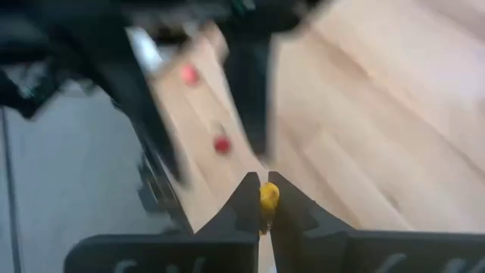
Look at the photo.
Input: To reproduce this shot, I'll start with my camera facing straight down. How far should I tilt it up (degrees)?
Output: about 28 deg
